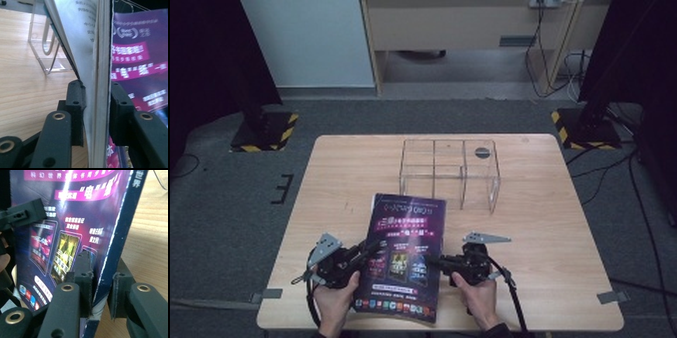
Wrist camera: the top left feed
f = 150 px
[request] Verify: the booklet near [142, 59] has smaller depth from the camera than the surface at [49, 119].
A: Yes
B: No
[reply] B
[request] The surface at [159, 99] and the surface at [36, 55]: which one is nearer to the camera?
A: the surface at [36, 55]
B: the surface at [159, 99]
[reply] B
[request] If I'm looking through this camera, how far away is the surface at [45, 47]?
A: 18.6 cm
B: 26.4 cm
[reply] B
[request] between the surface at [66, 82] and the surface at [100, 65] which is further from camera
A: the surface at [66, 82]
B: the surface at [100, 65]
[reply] A
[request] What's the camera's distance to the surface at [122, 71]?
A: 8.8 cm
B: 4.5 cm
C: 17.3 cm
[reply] C
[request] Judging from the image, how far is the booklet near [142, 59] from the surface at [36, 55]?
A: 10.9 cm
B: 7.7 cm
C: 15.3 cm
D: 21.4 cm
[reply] D
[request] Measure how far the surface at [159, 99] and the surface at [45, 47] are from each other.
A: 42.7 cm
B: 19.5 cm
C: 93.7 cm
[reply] B
